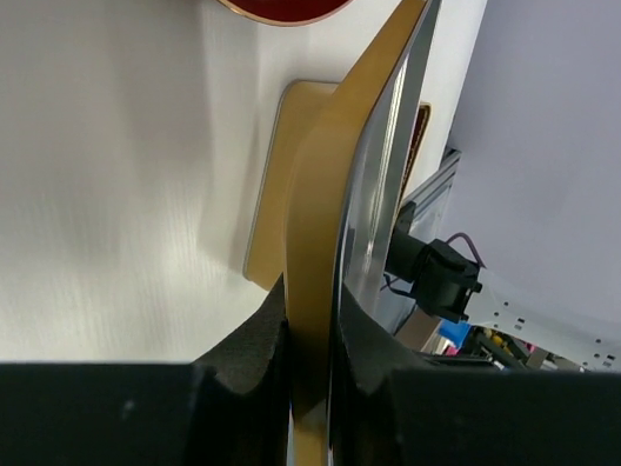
**Find the depth of the lid at (376, 168).**
Maybe 218 mm.

**510 mm: is the spot at pixel (292, 94) farther than that from the camera?**
no

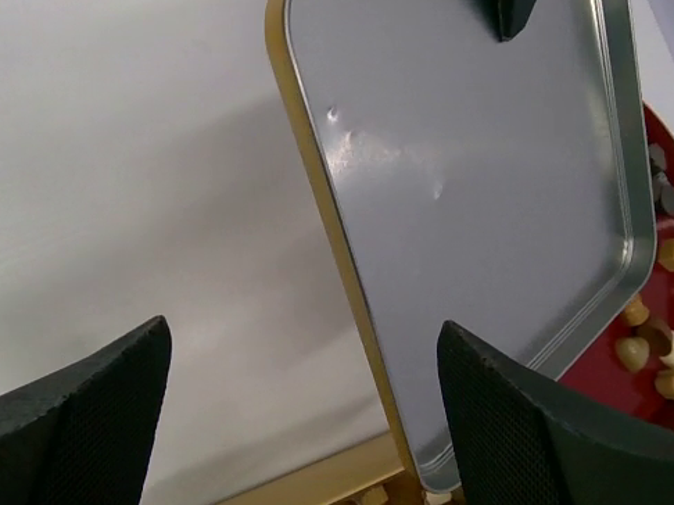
**Find the depth of the lid at (462, 185).**
Maybe 197 mm.

**600 mm: is the spot at pixel (242, 355) farther than that from the camera?**
no

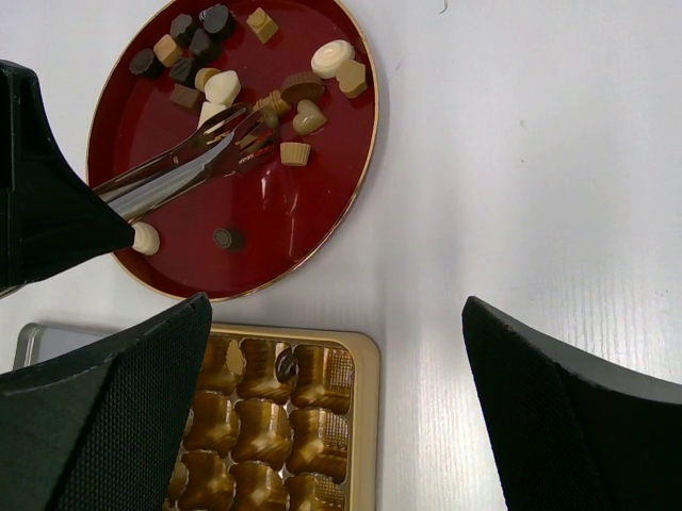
**Find the depth of the spot at pixel (656, 102).**
Maybe 275 mm.

**500 mm: is the chocolate at (308, 118) farther than that from the camera?**
no

